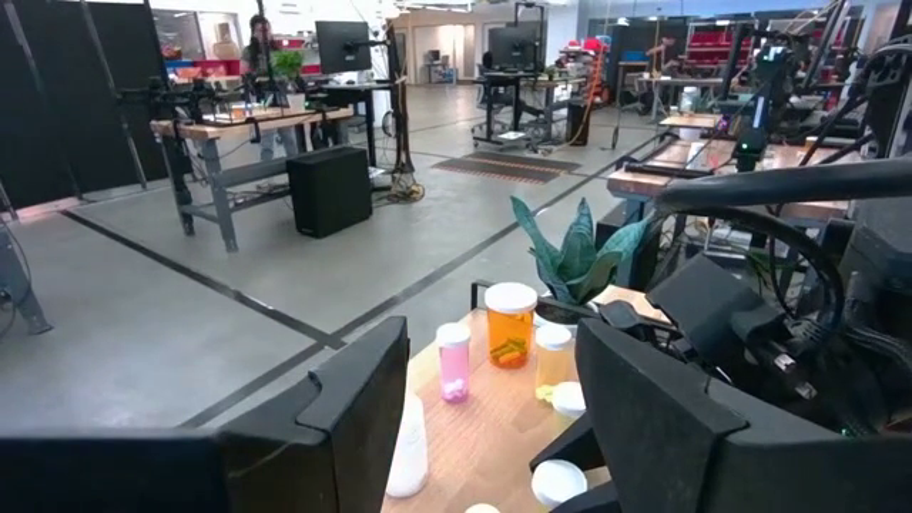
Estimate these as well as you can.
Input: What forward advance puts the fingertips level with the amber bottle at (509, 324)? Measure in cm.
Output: Close to 26.5 cm.
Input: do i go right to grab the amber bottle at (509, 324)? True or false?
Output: true
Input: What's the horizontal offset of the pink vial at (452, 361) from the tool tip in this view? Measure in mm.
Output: 16 mm left, roughly.
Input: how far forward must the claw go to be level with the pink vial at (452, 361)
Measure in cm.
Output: The pink vial at (452, 361) is 21.9 cm ahead.
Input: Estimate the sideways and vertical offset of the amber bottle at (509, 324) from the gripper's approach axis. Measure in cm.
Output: It's 3.3 cm right and 13.5 cm down in the gripper's frame.
